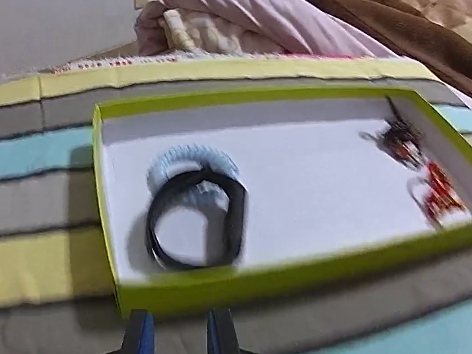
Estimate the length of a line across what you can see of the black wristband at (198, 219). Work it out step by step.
Actual size ≈ 5.2 cm
Edges: (147, 215), (244, 223)
Size in pixels = √((244 − 147)² + (223 − 215)²) = 97 px
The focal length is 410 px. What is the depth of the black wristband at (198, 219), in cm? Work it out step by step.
Depth = focal length × actual size / size in pixels = 410 × 5.2 / 97 = 22.0 cm
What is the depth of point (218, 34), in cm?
59.9
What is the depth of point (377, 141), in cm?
30.8
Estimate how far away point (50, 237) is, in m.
0.231
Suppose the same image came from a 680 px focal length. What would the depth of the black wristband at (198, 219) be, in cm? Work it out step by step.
Depth = focal length × actual size / size in pixels = 680 × 5.2 / 97 = 36.5 cm
